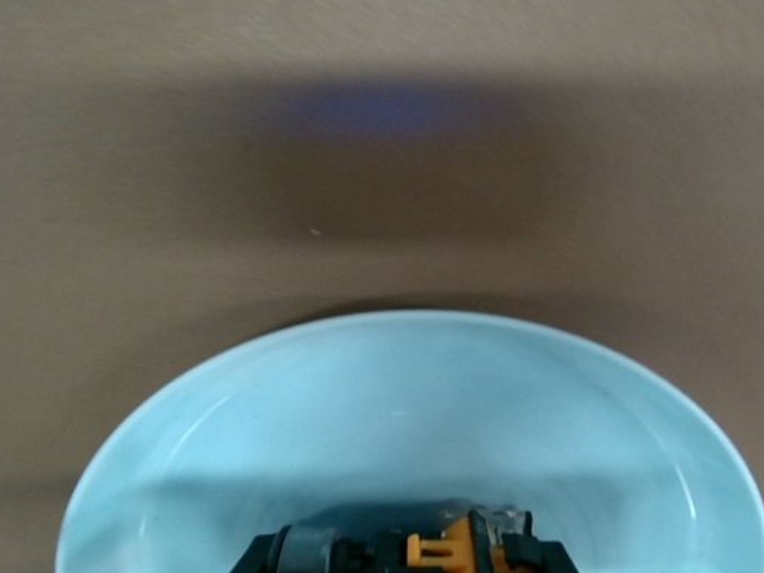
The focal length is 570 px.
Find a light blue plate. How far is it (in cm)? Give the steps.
Position in the image: (355, 423)
Endpoints: (84, 474), (752, 481)
Size in the image = sqrt((752 - 84)^2 + (481 - 474)^2) = 668 px
Real size: about 16.0 cm
Distance from the camera = focal length * real size / size in the image = 570 * 16.0 / 668 = 13.7 cm
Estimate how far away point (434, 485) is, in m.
0.152
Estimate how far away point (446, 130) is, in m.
0.116
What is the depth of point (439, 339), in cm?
13.1
